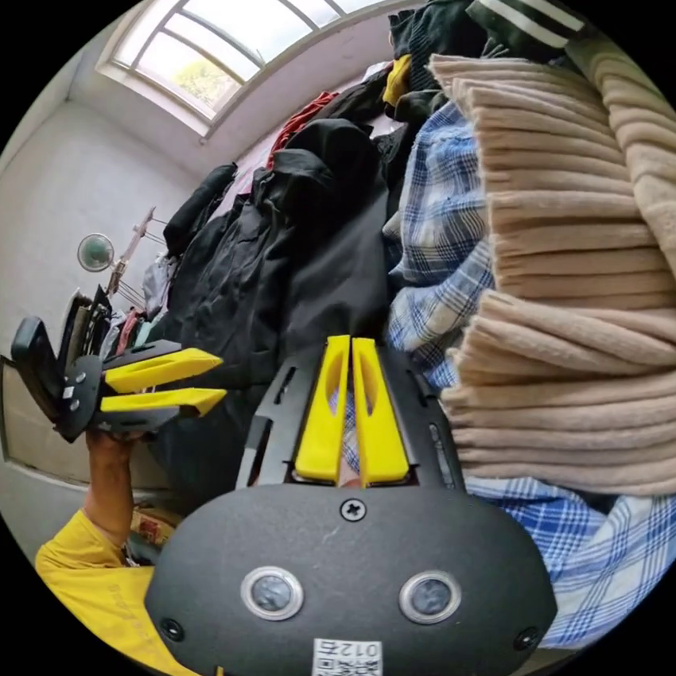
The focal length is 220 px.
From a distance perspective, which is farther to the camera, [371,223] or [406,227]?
[371,223]

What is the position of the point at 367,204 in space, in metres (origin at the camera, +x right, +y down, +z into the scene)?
(0.040, -0.188, 0.282)

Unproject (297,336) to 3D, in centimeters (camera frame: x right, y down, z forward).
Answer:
(-4.8, -0.2, 26.2)

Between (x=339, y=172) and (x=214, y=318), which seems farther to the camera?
(x=214, y=318)

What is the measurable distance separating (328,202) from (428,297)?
24.2 centimetres

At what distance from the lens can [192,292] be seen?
0.613 meters

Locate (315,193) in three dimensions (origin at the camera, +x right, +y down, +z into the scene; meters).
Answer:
(-0.035, -0.213, 0.291)

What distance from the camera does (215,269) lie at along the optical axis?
51.5 centimetres

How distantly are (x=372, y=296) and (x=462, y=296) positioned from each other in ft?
0.316

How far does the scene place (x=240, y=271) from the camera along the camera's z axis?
16.92 inches

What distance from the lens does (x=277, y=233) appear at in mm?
374

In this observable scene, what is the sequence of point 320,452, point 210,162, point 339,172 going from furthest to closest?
point 210,162, point 339,172, point 320,452

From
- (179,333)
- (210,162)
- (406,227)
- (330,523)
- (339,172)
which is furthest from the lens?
(210,162)

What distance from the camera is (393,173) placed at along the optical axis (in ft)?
0.715

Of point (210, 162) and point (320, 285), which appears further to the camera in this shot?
point (210, 162)

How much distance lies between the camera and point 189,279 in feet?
2.075

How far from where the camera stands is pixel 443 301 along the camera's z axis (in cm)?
13.3

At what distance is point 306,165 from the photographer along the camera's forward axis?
0.938ft

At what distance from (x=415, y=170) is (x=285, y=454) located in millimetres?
204

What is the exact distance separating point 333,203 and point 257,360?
9.84 inches

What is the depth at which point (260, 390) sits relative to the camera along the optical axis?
0.912ft

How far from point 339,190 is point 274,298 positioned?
0.624 ft

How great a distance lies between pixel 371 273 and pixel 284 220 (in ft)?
0.761
